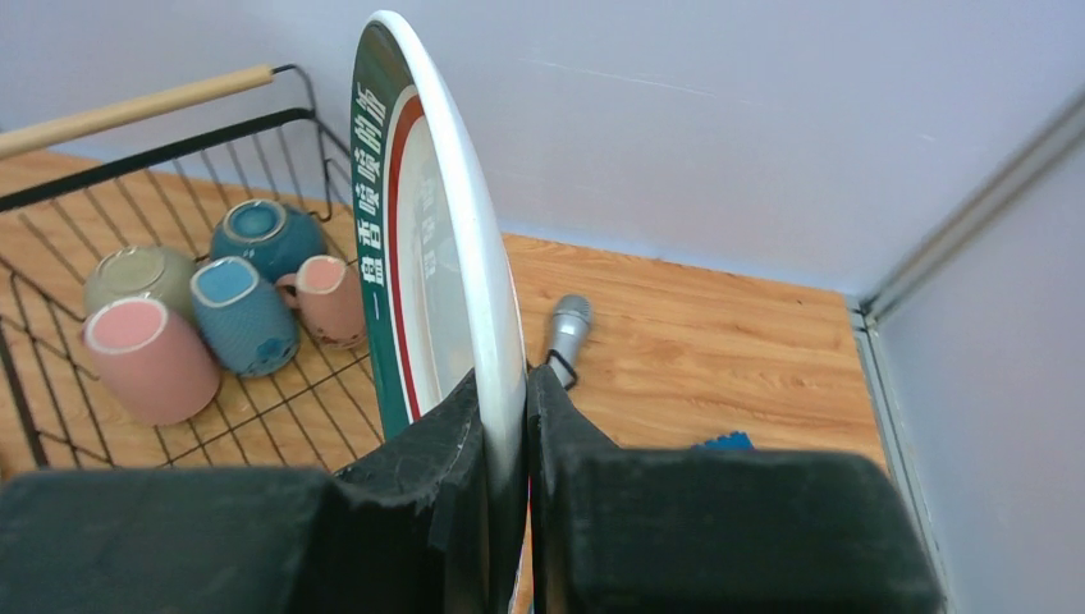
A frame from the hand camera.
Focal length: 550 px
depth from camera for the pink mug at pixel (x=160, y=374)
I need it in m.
0.451 meters, roughly.
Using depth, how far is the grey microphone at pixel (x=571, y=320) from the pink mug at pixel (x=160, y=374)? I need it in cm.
Around 38.3 centimeters, point to point.
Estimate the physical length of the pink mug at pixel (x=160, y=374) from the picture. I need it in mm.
It comes to about 120 millimeters.
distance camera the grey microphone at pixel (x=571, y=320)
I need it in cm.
60.2 centimeters, roughly.
